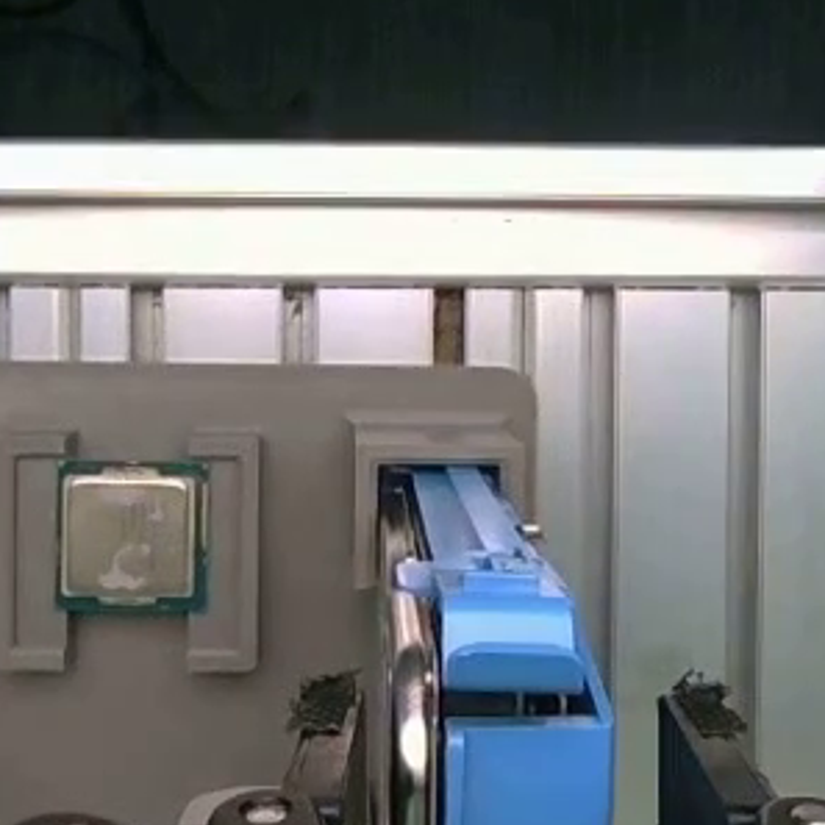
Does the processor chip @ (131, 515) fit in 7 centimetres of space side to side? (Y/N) Y
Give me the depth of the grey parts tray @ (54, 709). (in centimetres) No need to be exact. 28 centimetres
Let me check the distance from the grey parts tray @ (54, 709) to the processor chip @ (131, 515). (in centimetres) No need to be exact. 6 centimetres
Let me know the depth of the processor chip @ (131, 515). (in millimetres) 266 millimetres
